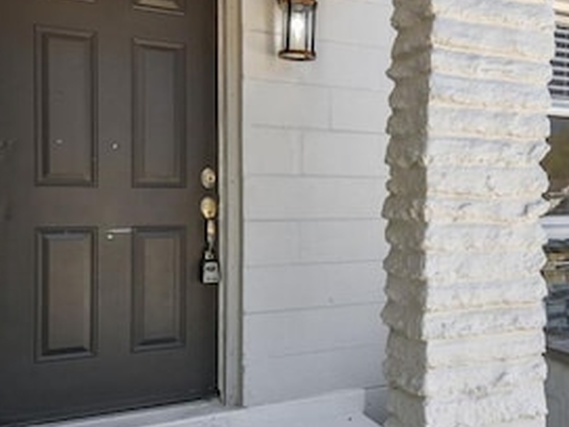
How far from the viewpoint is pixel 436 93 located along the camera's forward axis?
1640 millimetres

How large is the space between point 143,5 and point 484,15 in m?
1.73

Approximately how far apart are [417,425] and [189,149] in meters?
1.74

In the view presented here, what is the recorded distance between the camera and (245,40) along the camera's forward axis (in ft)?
9.50

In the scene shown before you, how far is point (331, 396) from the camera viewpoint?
3.11 m

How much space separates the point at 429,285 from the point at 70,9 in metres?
2.02

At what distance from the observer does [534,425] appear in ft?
5.85

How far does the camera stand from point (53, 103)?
9.06ft

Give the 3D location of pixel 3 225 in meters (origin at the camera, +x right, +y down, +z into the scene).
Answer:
(-1.14, 0.04, 2.73)

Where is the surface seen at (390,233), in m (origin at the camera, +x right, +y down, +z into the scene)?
(0.32, 0.06, 1.83)

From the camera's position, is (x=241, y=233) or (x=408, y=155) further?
(x=241, y=233)

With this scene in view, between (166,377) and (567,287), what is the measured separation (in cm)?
229

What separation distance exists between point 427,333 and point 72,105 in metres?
1.88

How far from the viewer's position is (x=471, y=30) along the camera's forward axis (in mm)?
1663

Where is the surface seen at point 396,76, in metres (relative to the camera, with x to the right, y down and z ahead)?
(0.34, -0.41, 1.81)

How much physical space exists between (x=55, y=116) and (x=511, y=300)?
203 cm

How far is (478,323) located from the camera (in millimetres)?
1709

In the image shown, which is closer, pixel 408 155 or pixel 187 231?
pixel 408 155

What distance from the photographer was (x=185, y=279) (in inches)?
119

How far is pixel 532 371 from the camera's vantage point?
177cm
